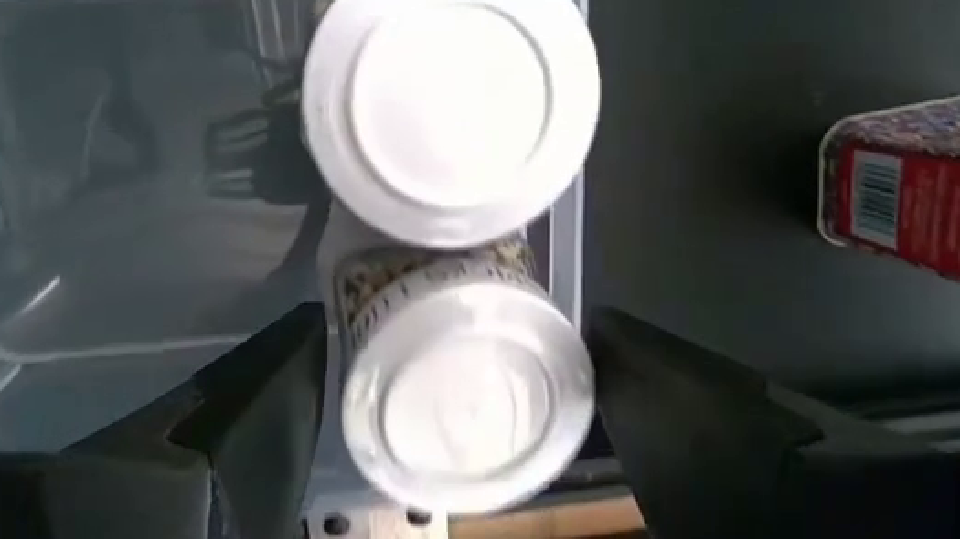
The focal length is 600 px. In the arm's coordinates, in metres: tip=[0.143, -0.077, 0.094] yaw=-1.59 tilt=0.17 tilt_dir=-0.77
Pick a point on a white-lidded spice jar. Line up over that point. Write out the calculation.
White-lidded spice jar: pixel (452, 399)
Spot straight below the gripper: (463, 328)
Gap right in the picture ≈ -0.005 m
Gap up in the picture ≈ -0.006 m
Picture right, in the arm's axes = (cos(yaw), sin(yaw)) = (cos(-1.59), sin(-1.59)) = (-0.019, -1.000)
Picture up, in the arm's axes = (-sin(yaw), cos(yaw)) = (1.000, -0.019)
Move = gap right * picture right + gap up * picture up = -0.005 * (-0.019, -1.000) + (-0.006) * (1.000, -0.019) = (-0.006, 0.005) m
Goal = tip + move = (0.143, -0.077) + (-0.006, 0.005) = (0.137, -0.072) m
Length of the move = sqrt((-0.006)^2 + 0.005^2) = 0.008 m
Already lined up (within 0.02 m)? 0.008 < 0.02, so yes
